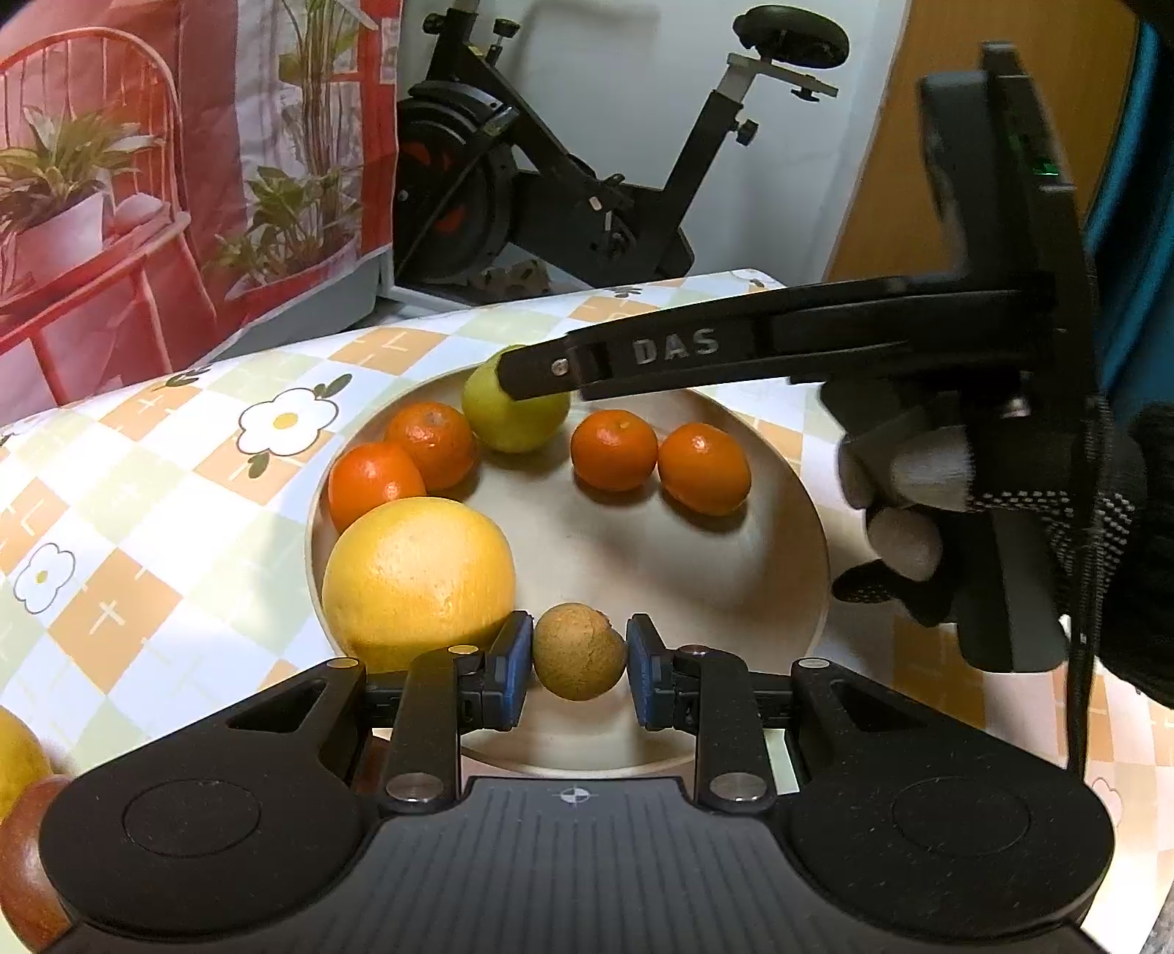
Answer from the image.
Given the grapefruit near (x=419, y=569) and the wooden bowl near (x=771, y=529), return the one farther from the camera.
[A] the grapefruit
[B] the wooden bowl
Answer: B
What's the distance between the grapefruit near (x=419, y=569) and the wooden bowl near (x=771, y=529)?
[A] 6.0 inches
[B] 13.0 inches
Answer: A
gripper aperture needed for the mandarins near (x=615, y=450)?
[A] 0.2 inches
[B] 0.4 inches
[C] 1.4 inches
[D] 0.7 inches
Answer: C
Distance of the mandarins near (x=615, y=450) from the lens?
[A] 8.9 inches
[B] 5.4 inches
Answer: A
